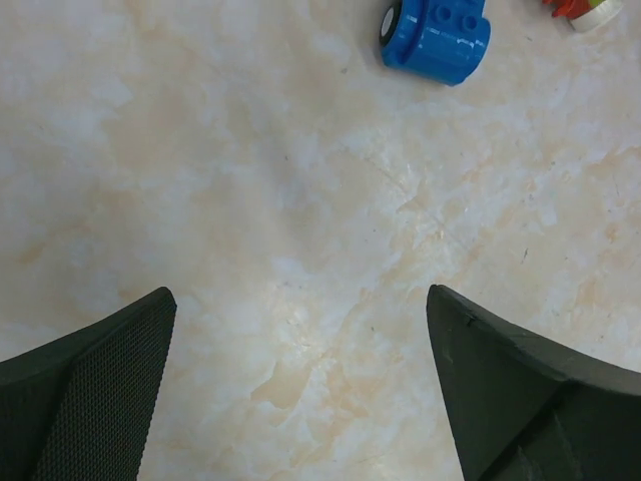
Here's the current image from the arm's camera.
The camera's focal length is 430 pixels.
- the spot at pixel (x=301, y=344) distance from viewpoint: 27.8 centimetres
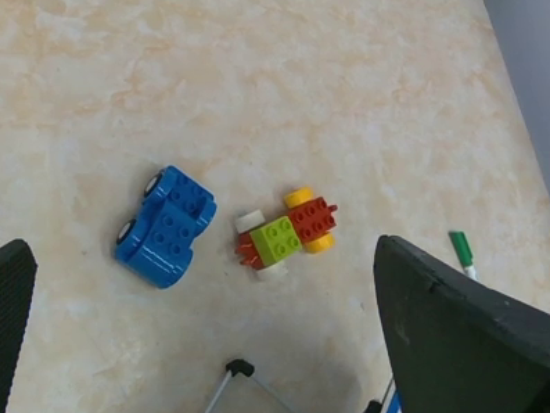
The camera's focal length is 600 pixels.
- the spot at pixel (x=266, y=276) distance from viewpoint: 53.9 centimetres
